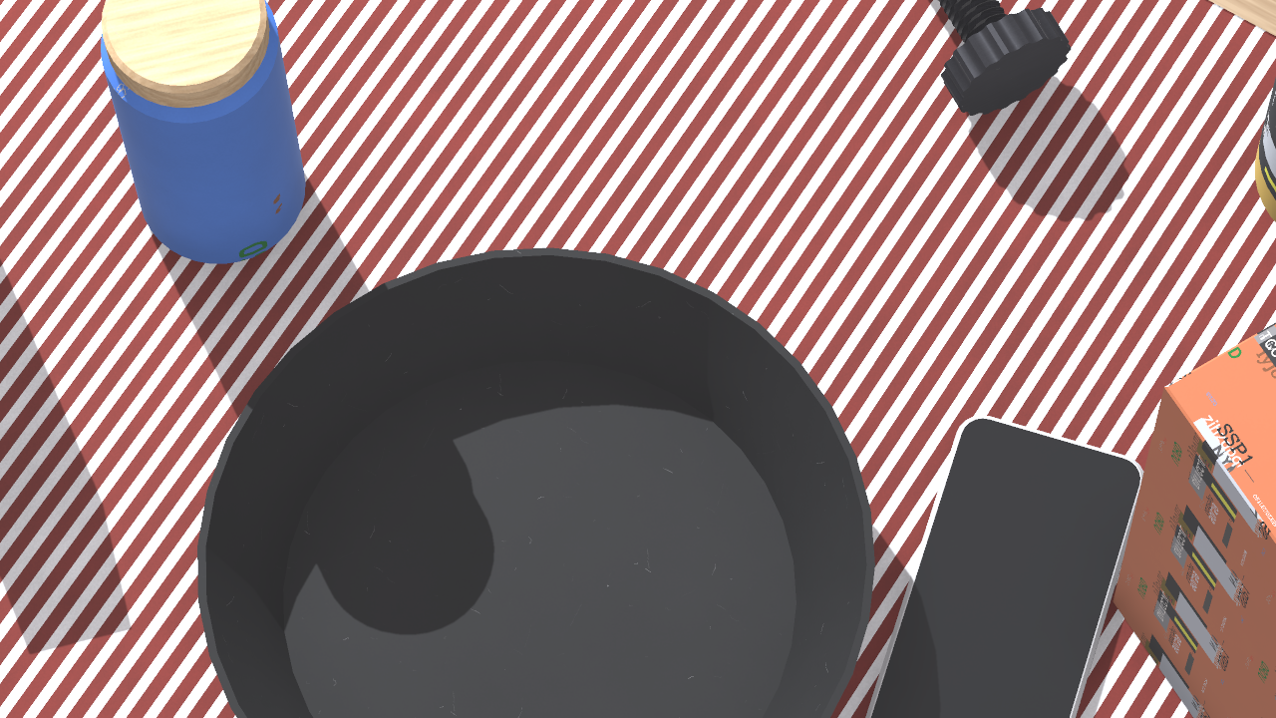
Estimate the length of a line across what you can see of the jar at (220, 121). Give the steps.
Actual span ≈ 6.1 cm
Edge pixels: (122, 140), (291, 108)
Apparent span = sqrt((291 - 122)^2 + (140 - 108)^2) = 172 px
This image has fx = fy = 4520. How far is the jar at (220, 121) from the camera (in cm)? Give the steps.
Depth = focal length * actual span / apparent span = 4520 * 6.1 / 172 = 160.3 cm
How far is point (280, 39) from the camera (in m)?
1.732
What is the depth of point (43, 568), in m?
1.647
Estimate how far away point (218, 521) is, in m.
1.610
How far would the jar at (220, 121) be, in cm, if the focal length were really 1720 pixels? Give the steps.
Depth = focal length * actual span / apparent span = 1720 * 6.1 / 172 = 61.0 cm
